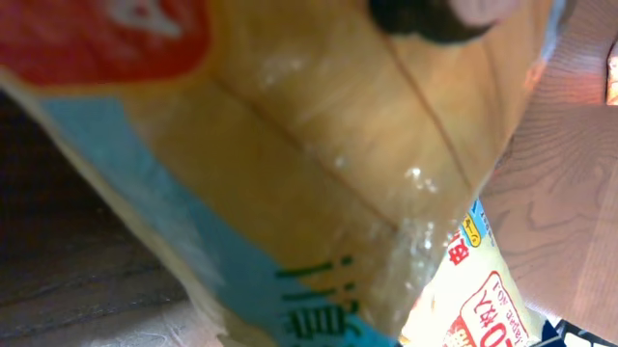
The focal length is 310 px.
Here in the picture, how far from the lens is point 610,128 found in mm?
427

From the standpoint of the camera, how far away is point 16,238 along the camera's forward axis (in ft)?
0.209

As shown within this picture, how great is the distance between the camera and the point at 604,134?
0.413m

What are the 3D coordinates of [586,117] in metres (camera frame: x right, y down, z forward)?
(0.297, -0.058, 0.329)

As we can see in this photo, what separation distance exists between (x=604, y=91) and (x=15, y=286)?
0.508 metres

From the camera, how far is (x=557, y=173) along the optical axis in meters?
0.304

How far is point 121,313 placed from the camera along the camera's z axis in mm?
79

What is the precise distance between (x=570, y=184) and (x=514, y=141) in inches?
8.13

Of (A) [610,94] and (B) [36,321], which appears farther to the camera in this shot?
(A) [610,94]

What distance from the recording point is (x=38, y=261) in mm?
66

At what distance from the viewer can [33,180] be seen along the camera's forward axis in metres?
0.064

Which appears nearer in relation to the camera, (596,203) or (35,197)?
(35,197)

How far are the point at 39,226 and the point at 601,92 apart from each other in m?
0.485

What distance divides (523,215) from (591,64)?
16.5 centimetres

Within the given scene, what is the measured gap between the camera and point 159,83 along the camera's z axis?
0.225 feet

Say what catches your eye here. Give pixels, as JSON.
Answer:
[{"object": "tan-and-blue snack packet", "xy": [291, 174]}]

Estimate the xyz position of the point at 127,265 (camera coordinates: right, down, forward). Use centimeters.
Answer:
(-4.5, 2.4, 7.8)

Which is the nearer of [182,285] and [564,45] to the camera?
[182,285]
